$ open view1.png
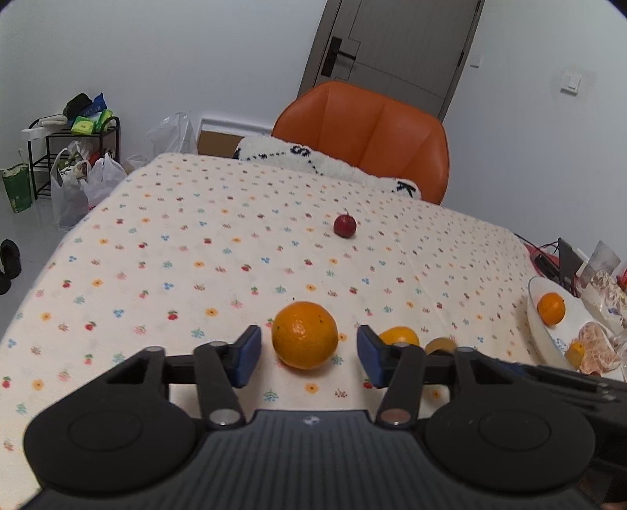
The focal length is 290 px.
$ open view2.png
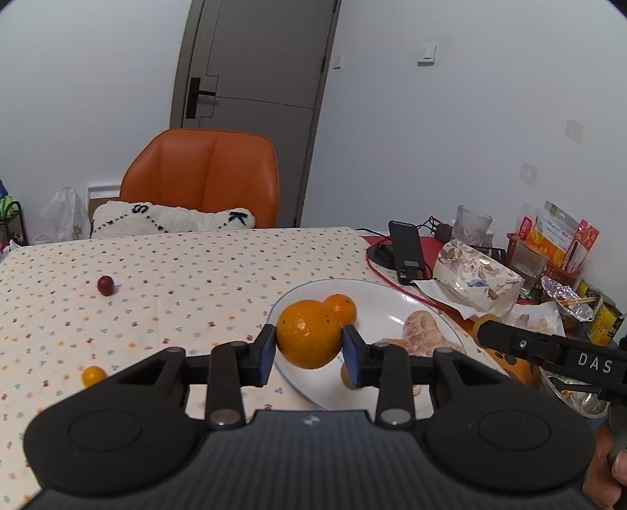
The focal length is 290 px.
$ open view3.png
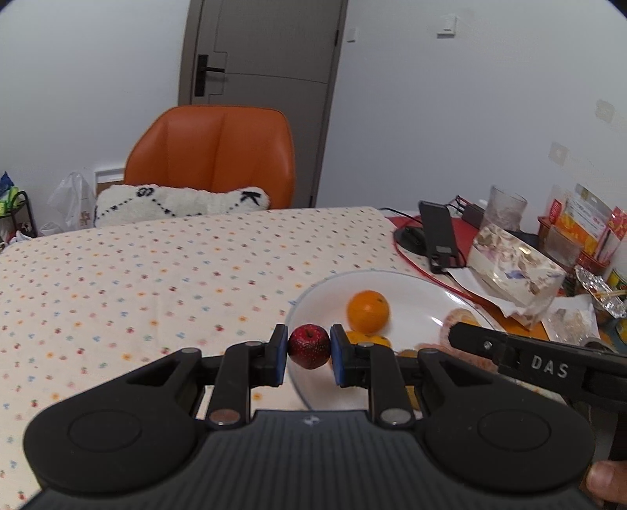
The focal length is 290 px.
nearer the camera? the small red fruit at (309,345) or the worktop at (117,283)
small red fruit
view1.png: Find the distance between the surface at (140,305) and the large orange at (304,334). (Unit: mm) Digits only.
109
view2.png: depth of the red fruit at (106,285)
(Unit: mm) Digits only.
291
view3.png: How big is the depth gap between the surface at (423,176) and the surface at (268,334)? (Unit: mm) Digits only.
765
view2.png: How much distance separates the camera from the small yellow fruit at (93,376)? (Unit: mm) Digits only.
179
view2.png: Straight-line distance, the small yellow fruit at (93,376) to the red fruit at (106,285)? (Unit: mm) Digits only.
147
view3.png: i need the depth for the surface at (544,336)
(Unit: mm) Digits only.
297
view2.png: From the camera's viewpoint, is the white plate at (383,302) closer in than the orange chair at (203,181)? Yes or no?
Yes
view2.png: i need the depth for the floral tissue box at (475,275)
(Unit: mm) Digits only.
380
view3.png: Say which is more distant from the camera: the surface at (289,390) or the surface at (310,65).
surface at (310,65)
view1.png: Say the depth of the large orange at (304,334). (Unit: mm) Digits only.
149
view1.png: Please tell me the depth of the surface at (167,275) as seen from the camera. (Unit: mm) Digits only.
192
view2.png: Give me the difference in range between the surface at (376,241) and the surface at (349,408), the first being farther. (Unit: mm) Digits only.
359
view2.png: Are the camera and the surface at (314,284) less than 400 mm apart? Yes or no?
Yes
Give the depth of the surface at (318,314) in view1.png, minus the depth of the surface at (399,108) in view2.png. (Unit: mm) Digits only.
-900
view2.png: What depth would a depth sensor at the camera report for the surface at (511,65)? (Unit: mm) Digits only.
582
